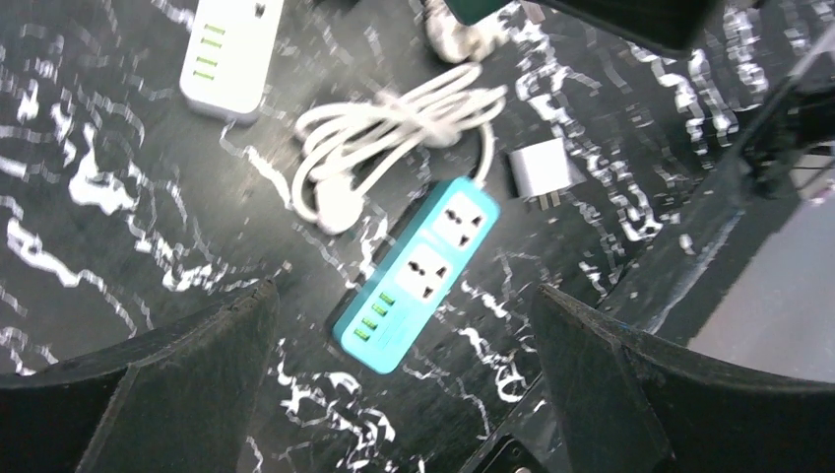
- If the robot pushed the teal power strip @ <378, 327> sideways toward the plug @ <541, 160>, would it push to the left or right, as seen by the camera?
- right
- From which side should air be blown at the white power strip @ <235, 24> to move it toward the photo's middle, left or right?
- left
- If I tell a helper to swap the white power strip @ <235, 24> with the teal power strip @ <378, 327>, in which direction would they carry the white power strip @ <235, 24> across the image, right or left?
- right
